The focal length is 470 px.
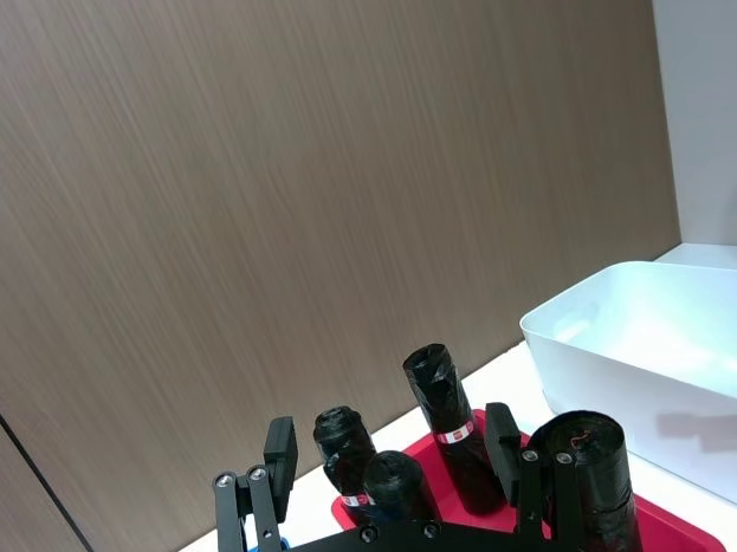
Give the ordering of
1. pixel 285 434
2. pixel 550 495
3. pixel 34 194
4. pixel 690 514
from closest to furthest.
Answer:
1. pixel 550 495
2. pixel 285 434
3. pixel 690 514
4. pixel 34 194

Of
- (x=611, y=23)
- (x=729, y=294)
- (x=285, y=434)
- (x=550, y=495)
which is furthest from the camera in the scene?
(x=611, y=23)

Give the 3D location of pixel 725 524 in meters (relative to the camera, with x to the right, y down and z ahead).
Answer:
(0.286, 0.199, 0.370)

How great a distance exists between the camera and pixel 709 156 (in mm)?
742

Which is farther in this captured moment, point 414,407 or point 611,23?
point 611,23

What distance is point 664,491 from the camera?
0.41 meters

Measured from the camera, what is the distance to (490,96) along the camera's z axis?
625mm

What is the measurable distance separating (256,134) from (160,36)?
0.13 meters

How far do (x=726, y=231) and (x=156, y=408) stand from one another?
89.3 cm

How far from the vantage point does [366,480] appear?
0.29 metres

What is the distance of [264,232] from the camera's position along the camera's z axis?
20.55 inches

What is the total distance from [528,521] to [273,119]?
18.39 inches

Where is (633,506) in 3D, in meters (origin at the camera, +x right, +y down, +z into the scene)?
(0.154, 0.134, 0.267)

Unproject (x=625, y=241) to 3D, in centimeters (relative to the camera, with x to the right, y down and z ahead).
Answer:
(43.2, -5.8, 77.7)

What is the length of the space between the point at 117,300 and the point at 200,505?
0.25 metres

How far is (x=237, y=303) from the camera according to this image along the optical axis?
519 millimetres

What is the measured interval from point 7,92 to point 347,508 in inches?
18.35

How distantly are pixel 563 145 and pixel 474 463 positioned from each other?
496 millimetres

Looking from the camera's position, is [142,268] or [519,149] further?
[519,149]

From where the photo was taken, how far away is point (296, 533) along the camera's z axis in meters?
0.50

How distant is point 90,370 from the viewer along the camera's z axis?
18.31 inches

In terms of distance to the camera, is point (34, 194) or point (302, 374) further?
point (302, 374)

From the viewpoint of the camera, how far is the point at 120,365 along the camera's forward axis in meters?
0.48
